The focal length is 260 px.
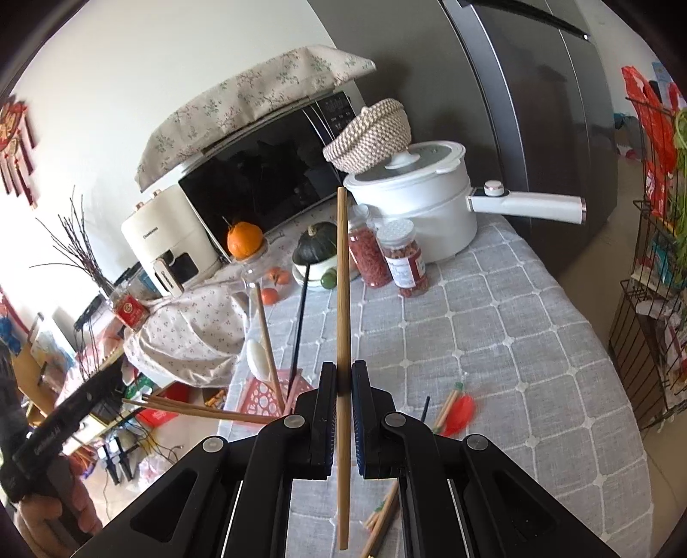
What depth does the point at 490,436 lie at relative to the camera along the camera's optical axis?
22.5 centimetres

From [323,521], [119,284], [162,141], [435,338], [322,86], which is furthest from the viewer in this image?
[119,284]

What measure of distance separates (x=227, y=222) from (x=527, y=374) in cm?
64.5

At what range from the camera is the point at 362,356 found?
0.387 meters

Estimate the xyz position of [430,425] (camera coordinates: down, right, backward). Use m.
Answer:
(0.140, 0.097, -0.268)

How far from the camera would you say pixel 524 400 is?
9.15 inches

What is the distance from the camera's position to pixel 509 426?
222mm

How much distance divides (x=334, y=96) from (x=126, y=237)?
0.661m

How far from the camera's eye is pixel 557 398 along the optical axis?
20.9 centimetres

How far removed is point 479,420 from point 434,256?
0.286 meters

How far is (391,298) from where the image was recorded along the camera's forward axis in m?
0.448

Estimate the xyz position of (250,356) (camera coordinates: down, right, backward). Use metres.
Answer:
(0.064, -0.111, -0.294)

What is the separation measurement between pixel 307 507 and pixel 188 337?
59.4 cm

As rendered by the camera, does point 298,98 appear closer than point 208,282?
Yes

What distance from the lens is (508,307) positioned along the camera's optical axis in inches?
12.95

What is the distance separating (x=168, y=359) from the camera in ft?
2.179

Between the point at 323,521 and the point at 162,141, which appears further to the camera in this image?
the point at 162,141

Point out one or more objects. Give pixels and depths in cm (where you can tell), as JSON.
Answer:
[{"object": "wire rack", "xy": [652, 300]}, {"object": "light wooden chopstick", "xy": [342, 279]}, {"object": "basket", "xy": [266, 395], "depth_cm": 31.6}]
